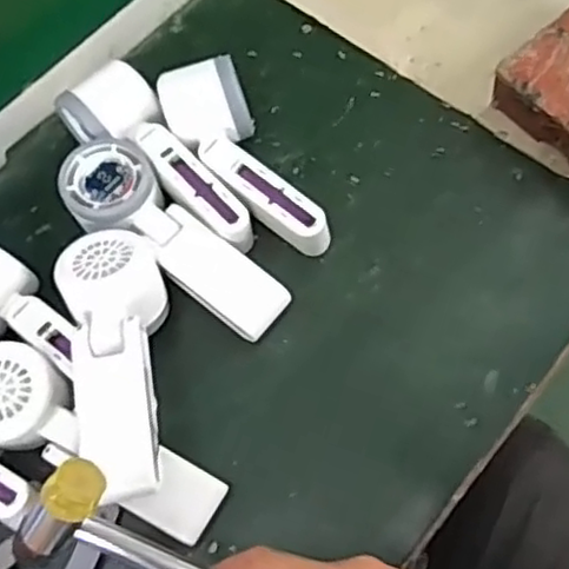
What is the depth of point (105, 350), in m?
0.438
